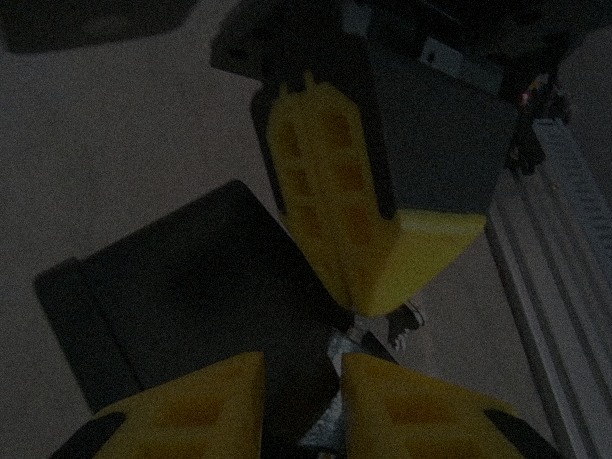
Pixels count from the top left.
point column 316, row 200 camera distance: 10 cm
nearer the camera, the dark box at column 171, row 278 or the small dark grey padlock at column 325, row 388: The small dark grey padlock
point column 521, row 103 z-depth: 43 cm
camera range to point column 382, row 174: 8 cm
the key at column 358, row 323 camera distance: 11 cm
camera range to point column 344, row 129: 9 cm
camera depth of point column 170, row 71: 44 cm
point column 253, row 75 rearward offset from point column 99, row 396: 2 cm
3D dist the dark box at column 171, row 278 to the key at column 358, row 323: 6 cm
